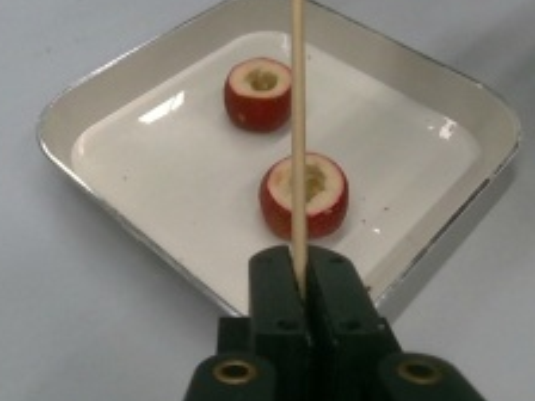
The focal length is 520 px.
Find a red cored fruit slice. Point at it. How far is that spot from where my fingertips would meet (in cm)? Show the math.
Where the fingertips would meet: at (285, 294), depth ≈ 11.4 cm
Red cored fruit slice: at (256, 84), depth ≈ 21.7 cm
Forward = object depth − fingertip depth = 21.7 − 11.4 = 10.3 cm
Right of the fingertips ≈ -0.3 cm
Down from the fingertips ≈ -8.1 cm
Total distance = √(forward² + right² + down²) = √(10.3² + (-0.3)² + (-8.1)²) = 13.1 cm
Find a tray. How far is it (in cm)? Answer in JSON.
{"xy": [414, 127], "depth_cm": 22.4}
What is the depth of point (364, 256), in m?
0.18
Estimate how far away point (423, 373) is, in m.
0.07
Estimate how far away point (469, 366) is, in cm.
16.5
